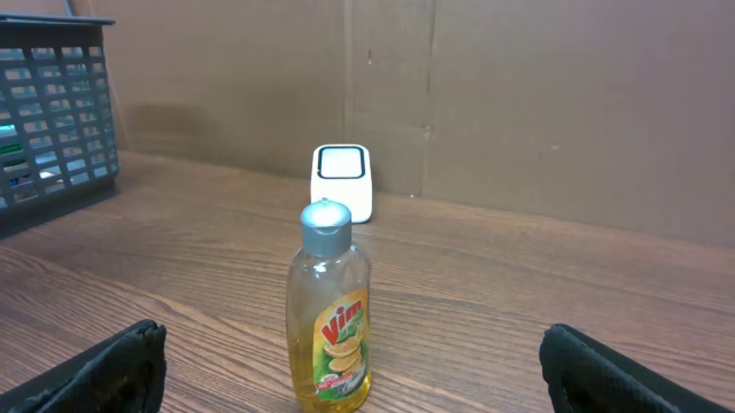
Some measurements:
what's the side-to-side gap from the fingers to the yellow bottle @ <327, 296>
0.9 inches to the left
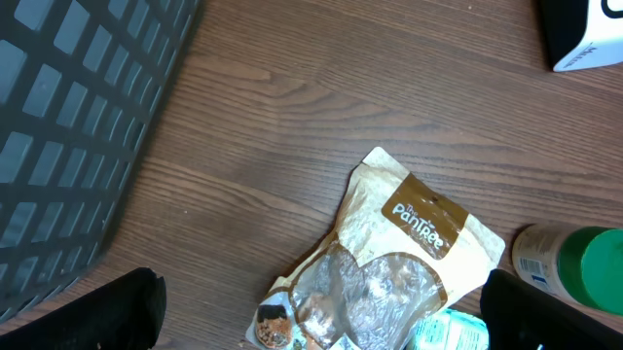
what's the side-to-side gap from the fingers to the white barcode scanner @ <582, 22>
10.0 inches to the right
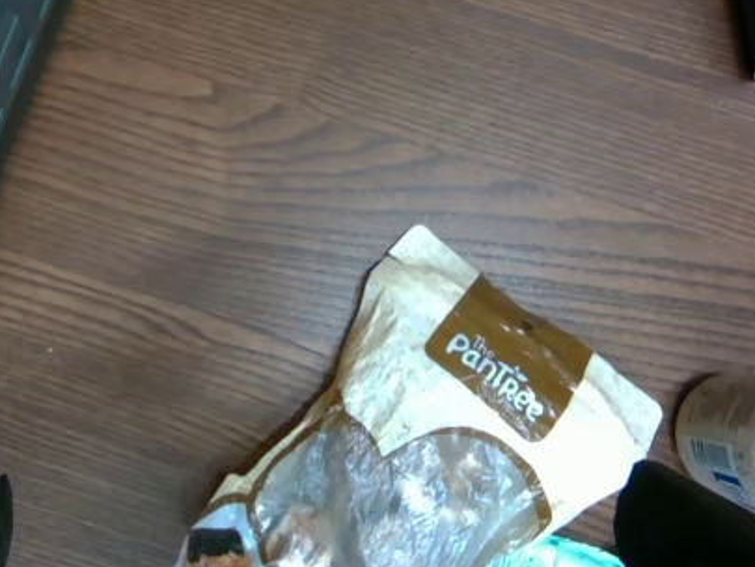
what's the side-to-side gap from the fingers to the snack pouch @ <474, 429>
3.4 inches to the right
